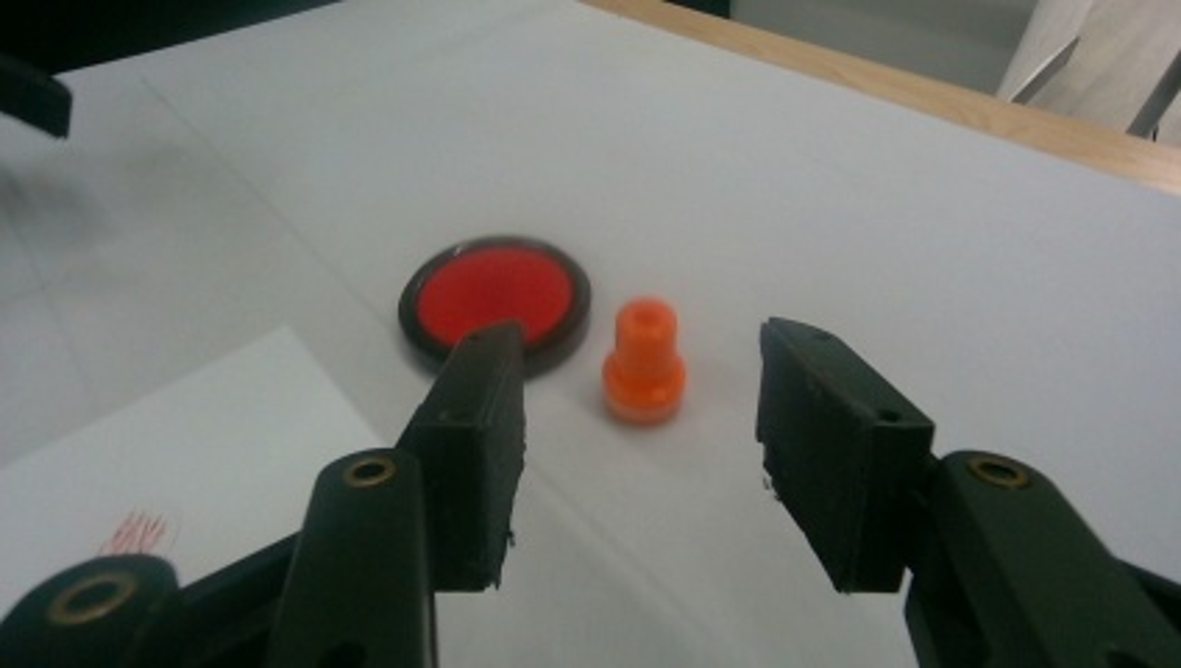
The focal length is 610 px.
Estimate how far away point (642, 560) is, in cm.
16.2
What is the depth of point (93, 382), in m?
0.212
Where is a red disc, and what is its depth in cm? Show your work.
Pixel: (494, 301)
Endpoints: (403, 290), (586, 311)
Size in the image = √((586 − 403)² + (311 − 290)²) = 184 px
True size ≈ 6.8 cm
Depth = focal length × true size ÷ size in the image = 610 × 6.8 ÷ 184 = 22.5 cm
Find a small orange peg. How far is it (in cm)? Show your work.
Pixel: (642, 363)
Endpoints: (644, 299), (644, 424)
Size in the image = 424 − 299 = 125 px
True size ≈ 4.0 cm
Depth = focal length × true size ÷ size in the image = 610 × 4.0 ÷ 125 = 19.5 cm
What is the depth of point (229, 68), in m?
0.404
